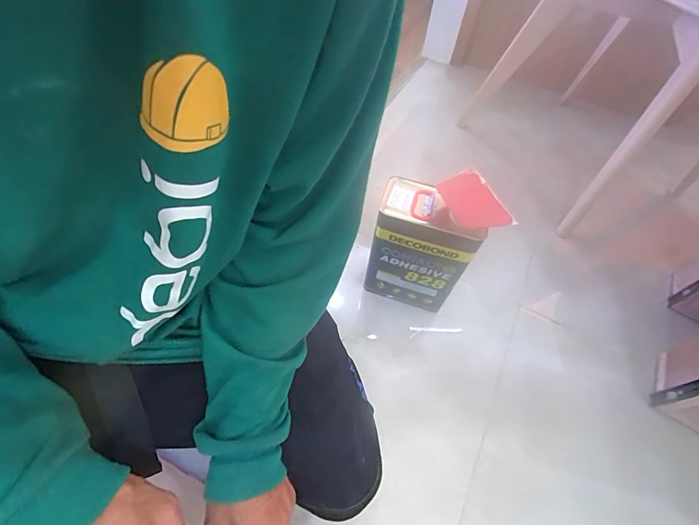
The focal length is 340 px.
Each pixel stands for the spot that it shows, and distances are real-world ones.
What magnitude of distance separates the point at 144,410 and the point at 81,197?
8.67 inches

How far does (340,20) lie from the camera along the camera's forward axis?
0.593 feet

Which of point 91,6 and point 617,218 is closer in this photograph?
point 91,6

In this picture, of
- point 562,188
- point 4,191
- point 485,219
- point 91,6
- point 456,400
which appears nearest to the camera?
point 91,6

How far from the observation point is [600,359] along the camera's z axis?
68.2 centimetres

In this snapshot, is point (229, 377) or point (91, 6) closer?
point (91, 6)

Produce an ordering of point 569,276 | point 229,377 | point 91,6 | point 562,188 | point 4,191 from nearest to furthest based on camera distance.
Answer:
1. point 91,6
2. point 4,191
3. point 229,377
4. point 569,276
5. point 562,188

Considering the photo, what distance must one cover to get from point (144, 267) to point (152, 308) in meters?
0.03

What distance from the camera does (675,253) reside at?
867mm

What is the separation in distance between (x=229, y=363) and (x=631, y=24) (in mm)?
1191

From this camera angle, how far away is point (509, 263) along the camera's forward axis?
0.78 meters

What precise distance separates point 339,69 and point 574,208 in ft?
2.93

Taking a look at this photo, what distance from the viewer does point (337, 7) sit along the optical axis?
17.6cm

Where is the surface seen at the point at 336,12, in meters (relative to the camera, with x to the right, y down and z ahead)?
(-0.007, -0.129, 0.178)

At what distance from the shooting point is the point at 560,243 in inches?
33.96

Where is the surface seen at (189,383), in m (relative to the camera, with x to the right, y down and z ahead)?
(-0.166, 0.125, 0.356)

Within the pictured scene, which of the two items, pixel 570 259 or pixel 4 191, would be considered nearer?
pixel 4 191

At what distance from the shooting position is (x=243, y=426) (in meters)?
0.32

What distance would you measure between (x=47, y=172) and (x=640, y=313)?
0.98 metres

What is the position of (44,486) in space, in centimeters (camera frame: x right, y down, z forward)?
(-21.3, 15.7, 24.1)

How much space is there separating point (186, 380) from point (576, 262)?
876 millimetres

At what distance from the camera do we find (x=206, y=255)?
0.27 metres

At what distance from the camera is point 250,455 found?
32.4 centimetres
